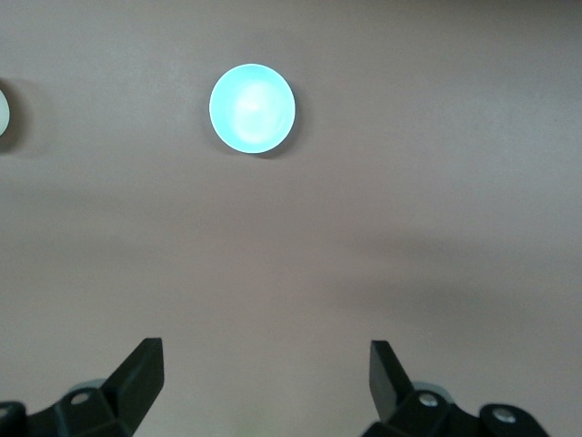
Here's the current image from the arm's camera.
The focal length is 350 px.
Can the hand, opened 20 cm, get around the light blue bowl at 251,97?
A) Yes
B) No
A

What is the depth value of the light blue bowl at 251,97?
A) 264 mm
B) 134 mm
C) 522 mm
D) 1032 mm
C

